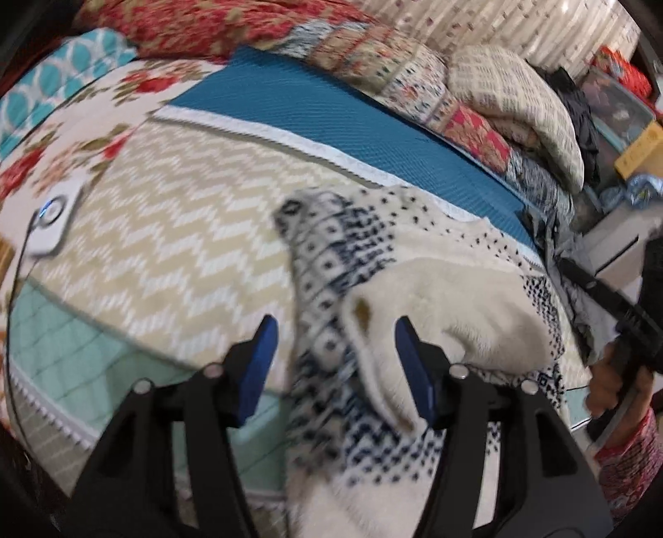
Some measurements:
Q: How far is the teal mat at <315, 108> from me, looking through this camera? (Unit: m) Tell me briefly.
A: About 0.403 m.
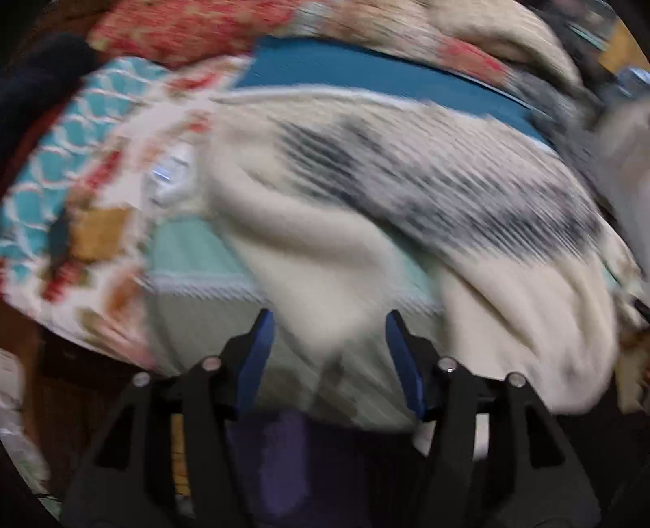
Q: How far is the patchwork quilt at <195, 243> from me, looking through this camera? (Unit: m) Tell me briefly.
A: About 0.250 m.
